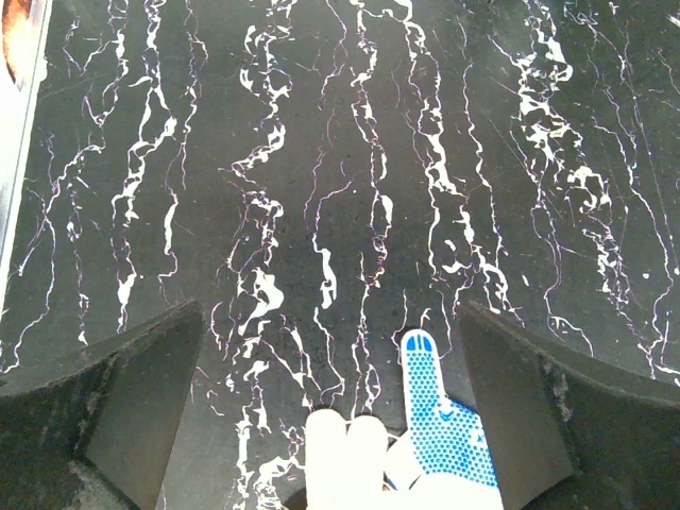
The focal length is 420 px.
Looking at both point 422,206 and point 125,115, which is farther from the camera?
point 125,115

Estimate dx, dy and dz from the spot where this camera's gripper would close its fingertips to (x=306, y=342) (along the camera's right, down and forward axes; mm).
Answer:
(-20, 51, 198)

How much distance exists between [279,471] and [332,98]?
1.103 feet

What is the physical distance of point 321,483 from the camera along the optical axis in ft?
1.031

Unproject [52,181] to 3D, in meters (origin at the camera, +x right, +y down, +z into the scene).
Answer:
(-0.268, -0.075, 0.396)

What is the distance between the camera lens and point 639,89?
39.7 centimetres

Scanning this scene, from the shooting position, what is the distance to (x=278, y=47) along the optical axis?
0.425 meters

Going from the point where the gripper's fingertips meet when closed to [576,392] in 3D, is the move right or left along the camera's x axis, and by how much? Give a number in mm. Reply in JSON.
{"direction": "right", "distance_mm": 47}

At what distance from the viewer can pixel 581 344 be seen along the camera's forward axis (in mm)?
339

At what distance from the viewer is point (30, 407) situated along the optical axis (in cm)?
6.6

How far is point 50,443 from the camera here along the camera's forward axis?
2.78 inches

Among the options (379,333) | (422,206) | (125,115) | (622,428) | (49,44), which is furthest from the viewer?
(49,44)

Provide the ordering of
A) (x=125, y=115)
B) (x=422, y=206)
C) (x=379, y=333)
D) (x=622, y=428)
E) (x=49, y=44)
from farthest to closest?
(x=49, y=44) → (x=125, y=115) → (x=422, y=206) → (x=379, y=333) → (x=622, y=428)

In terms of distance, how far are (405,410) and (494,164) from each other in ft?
0.766

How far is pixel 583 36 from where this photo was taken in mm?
415

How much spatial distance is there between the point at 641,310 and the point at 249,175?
35.9cm

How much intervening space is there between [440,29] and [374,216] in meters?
0.217

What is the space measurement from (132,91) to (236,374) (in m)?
0.302

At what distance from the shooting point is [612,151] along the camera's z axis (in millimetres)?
382

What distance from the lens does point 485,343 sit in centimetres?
12.4

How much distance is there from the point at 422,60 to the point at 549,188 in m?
0.177

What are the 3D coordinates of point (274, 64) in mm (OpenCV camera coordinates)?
(-58, -197, 420)

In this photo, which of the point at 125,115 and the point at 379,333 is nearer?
the point at 379,333

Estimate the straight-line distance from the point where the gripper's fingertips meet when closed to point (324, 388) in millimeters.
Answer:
207

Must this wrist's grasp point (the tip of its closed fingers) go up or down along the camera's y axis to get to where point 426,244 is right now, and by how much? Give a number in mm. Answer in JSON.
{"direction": "up", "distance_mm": 31}

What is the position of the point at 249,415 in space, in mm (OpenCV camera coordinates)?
(-67, 127, 334)

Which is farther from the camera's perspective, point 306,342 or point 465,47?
point 465,47
